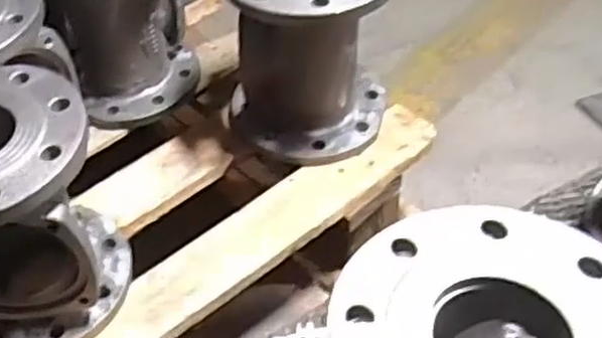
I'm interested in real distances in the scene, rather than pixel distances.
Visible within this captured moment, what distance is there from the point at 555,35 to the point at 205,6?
2.054ft

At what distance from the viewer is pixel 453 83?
48.77 inches

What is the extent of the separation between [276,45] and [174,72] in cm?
20.2

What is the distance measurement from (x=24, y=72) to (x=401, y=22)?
2.756 feet

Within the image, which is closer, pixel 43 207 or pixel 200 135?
pixel 43 207

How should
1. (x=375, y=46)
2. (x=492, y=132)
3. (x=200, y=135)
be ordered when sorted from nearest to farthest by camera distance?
(x=200, y=135), (x=492, y=132), (x=375, y=46)

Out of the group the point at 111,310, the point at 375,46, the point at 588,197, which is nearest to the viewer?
the point at 111,310

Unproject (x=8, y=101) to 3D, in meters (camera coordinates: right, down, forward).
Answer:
(-0.260, -0.061, 0.624)

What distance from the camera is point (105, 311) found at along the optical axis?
0.716m

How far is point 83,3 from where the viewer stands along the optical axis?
864 millimetres

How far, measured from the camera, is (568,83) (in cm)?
126.9

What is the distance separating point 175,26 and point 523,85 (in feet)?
2.034

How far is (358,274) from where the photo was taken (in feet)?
1.511

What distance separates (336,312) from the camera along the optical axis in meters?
0.440

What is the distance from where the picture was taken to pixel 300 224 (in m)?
0.819

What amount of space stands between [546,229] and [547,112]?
805mm

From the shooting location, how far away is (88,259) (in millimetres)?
642

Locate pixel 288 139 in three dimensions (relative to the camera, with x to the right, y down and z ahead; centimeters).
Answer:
(-1.6, -3.6, 87.6)

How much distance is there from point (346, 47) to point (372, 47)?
51.5cm

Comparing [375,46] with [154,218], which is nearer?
[154,218]

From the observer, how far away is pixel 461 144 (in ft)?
3.831

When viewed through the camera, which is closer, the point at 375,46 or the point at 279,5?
the point at 279,5

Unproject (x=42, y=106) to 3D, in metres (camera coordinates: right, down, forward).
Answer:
(-0.227, -0.055, 0.620)
